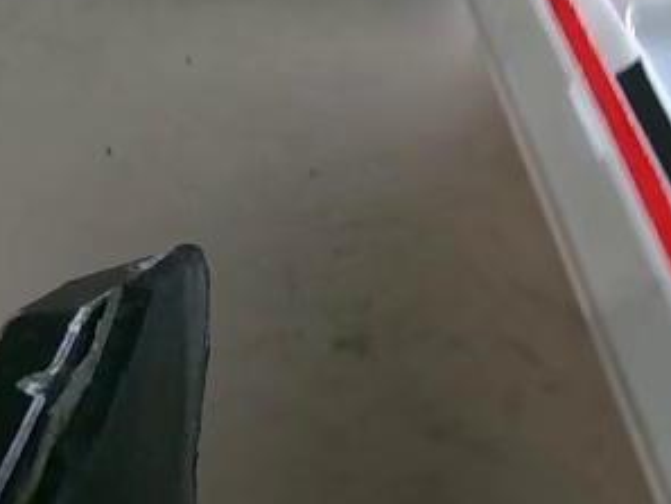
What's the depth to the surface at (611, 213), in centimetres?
about 14.7 centimetres

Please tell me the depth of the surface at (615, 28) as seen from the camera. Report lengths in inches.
about 7.8 inches

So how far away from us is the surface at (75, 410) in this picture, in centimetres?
about 6.7 centimetres

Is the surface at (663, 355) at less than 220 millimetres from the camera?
yes

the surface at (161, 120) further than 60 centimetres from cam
no

